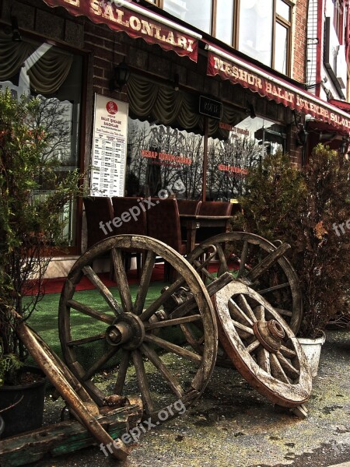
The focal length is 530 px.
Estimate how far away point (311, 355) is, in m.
4.512
